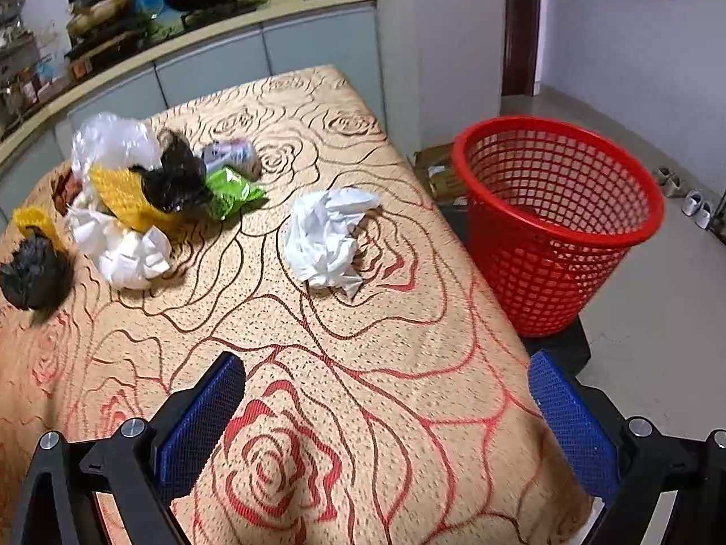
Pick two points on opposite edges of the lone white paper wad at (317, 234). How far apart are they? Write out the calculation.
Real size ≈ 4.1 cm
Endpoints: (286, 227), (357, 244)
Size in the image = √((357 − 286)² + (244 − 227)²) = 73 px
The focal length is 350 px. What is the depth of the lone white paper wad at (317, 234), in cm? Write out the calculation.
Distance from the camera = focal length × real size ÷ size in the image = 350 × 4.1 ÷ 73 = 19.7 cm
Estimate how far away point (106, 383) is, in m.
0.15
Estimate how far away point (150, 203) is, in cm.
19.9
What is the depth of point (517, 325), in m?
0.35
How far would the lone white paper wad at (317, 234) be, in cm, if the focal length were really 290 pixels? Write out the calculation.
Distance from the camera = focal length × real size ÷ size in the image = 290 × 4.1 ÷ 73 = 16.3 cm
